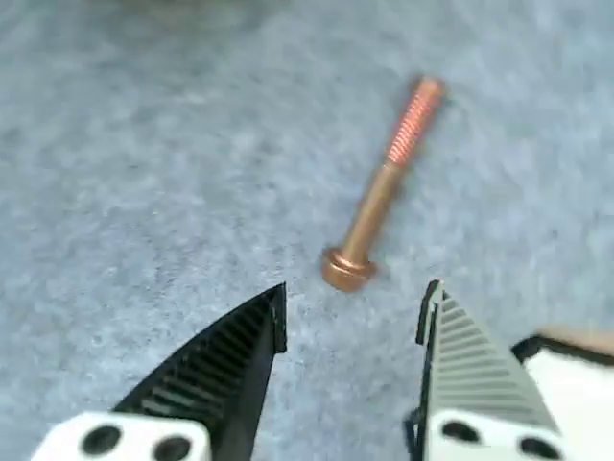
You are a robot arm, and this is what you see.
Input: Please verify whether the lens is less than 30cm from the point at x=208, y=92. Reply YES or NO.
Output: YES
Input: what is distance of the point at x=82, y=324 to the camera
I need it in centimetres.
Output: about 16.8cm
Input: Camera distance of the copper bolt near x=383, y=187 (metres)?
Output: about 0.144m
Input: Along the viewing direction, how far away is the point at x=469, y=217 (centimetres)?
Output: about 15.2cm
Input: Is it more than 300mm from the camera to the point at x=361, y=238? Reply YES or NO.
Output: NO
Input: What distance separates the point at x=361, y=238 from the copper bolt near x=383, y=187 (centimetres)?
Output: about 2.0cm
